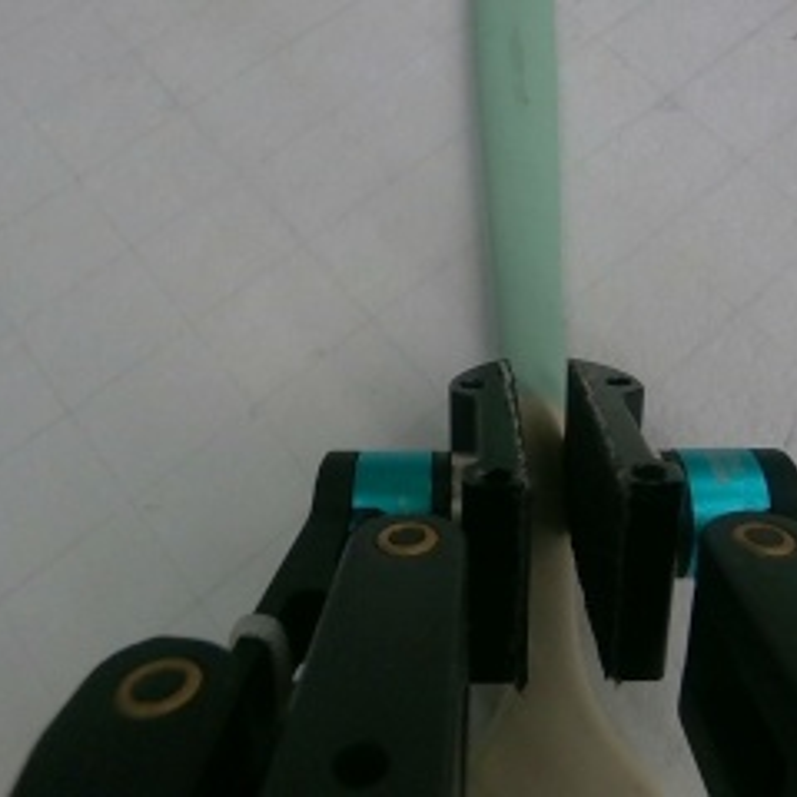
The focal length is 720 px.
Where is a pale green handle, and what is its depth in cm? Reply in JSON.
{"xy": [523, 200], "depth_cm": 12.9}
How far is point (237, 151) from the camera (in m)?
0.133
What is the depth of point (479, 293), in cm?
12.3
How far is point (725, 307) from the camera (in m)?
0.121
